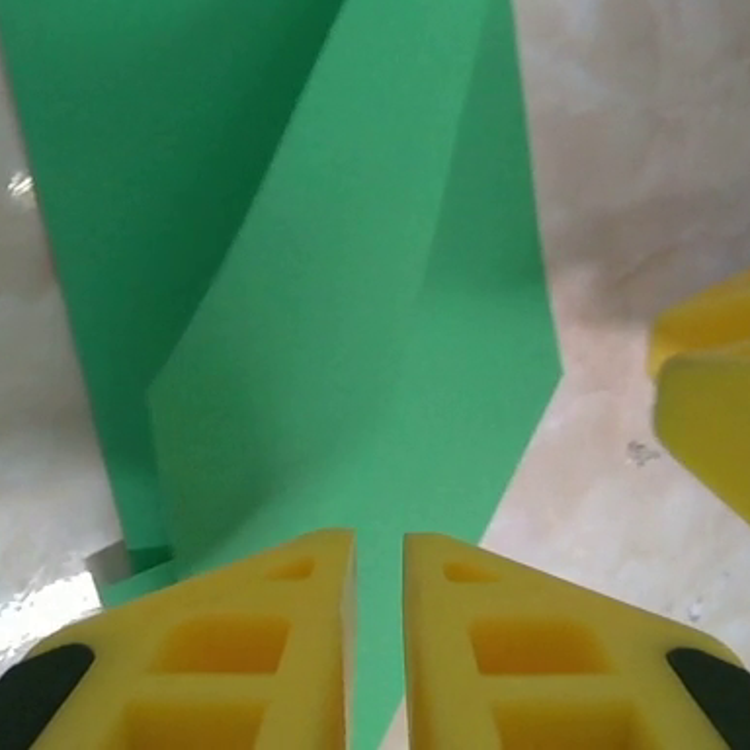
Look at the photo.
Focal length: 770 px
the paper located at (252, 165) side relative to gripper (left/right): Left
hand-cam up/down offset from the gripper axis to the paper located at (252, 165): Up by 0.034 m
the paper located at (252, 165) range from camera: 0.127 m
